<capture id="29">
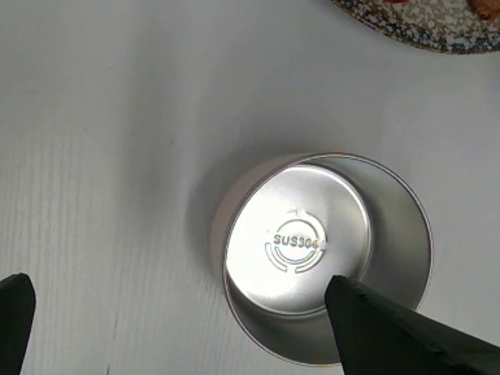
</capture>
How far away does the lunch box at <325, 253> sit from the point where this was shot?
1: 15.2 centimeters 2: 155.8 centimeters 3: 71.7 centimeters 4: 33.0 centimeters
4
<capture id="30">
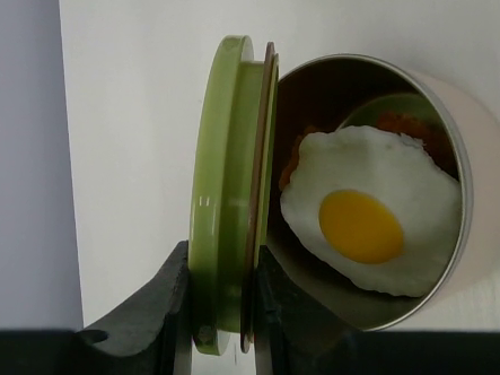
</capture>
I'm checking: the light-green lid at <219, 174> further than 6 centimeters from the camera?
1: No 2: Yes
2
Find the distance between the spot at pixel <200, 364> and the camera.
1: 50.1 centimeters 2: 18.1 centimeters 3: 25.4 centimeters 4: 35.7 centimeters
4
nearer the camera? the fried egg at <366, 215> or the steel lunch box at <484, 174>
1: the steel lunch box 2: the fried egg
1
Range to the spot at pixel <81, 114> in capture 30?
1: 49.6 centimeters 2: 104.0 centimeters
1
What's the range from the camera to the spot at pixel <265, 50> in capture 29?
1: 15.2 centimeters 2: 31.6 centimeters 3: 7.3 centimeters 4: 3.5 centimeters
2
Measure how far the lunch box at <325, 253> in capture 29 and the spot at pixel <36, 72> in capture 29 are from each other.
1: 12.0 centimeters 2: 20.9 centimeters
2
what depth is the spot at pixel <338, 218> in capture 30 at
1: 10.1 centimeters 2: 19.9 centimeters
2
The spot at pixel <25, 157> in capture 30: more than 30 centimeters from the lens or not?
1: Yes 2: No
1
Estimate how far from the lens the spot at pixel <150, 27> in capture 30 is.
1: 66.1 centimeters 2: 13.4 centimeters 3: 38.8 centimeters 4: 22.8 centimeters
3
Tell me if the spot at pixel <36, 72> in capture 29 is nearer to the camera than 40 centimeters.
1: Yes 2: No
1
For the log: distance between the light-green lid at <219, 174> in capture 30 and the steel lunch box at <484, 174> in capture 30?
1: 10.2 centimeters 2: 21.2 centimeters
1
